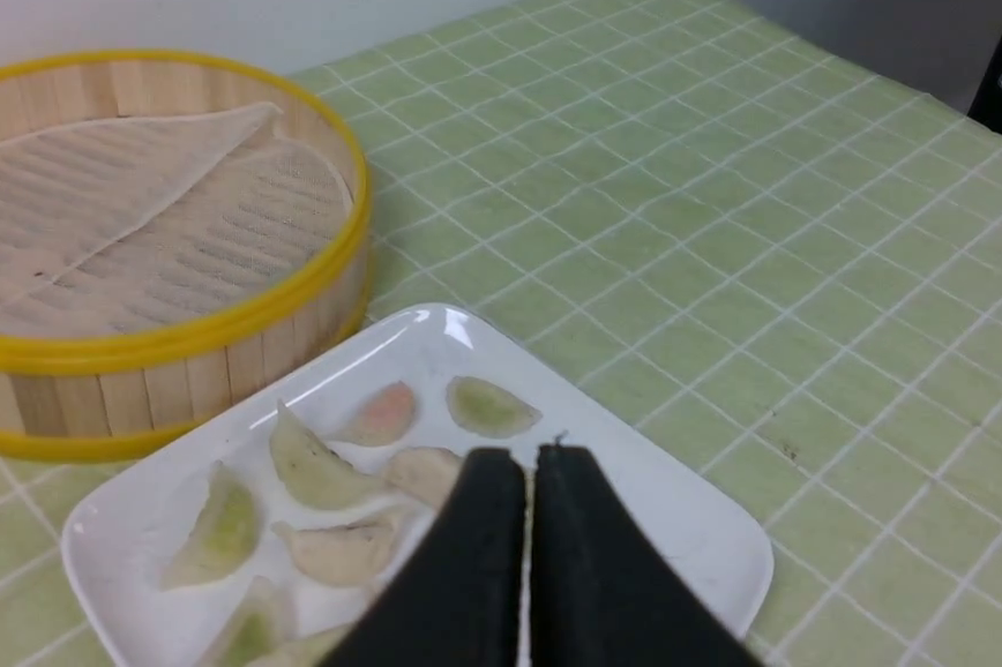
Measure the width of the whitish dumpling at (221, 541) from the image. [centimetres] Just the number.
2.8
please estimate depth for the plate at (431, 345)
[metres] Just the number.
0.544
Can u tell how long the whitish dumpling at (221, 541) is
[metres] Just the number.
0.045
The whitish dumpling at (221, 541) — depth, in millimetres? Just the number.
433
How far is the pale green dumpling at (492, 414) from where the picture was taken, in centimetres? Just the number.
52.0
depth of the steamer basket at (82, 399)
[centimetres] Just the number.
46.1
